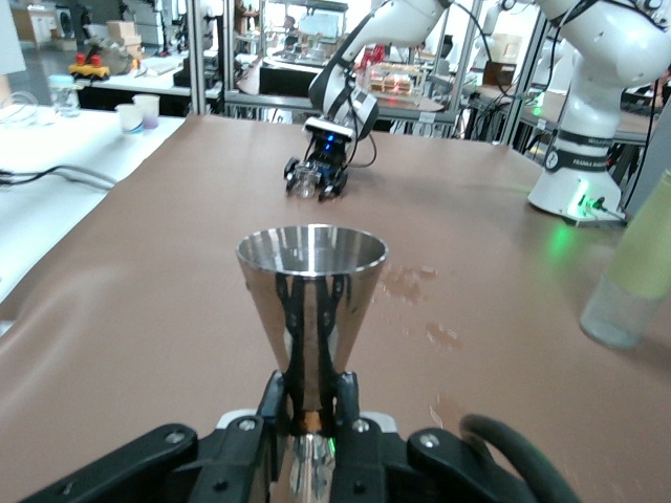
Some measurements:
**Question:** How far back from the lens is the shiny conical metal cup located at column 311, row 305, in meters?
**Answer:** Close to 0.113 meters.

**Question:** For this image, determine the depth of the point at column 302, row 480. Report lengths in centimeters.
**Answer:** 13.2 centimeters or so.

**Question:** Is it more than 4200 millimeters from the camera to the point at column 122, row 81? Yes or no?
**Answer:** No

